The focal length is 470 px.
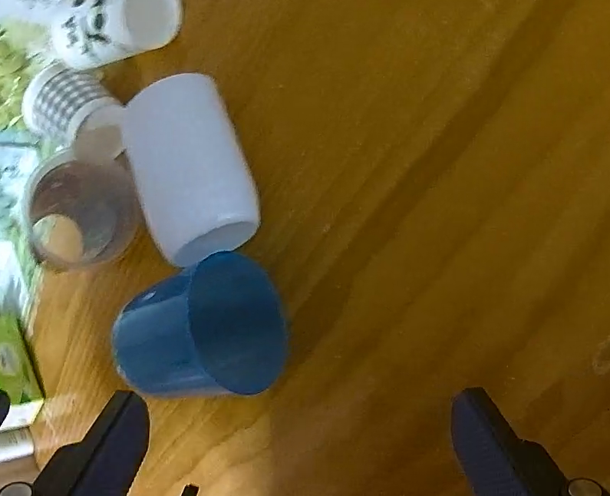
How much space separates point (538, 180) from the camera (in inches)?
6.61

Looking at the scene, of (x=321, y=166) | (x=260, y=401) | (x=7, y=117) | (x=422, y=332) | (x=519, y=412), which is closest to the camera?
(x=519, y=412)

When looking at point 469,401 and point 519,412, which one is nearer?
point 469,401

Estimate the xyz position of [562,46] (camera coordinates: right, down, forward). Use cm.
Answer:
(10.2, -8.1, 15.6)

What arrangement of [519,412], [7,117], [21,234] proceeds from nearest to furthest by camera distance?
[519,412] < [7,117] < [21,234]

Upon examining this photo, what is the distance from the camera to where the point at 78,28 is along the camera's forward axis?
284 millimetres

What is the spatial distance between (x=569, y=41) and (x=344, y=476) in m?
0.23

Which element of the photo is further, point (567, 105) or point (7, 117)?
point (7, 117)

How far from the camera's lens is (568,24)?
15.3 cm

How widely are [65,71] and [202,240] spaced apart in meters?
0.22

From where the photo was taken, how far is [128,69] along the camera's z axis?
13.60 inches

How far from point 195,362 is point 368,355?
8.1cm

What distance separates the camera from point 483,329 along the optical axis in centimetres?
18.4

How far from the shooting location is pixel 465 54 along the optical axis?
183 mm

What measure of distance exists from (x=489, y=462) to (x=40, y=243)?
292 mm

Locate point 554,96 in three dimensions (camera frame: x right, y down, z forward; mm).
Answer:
(97, -60, 161)

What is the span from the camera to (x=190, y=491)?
19.1cm

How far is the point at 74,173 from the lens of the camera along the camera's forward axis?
31.3 cm

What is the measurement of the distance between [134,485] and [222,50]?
37.3cm

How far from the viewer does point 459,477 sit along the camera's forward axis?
0.624 feet

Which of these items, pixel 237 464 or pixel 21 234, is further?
pixel 21 234

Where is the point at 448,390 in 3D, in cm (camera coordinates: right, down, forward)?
(6.3, 6.2, 19.4)

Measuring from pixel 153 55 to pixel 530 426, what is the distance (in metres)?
0.34
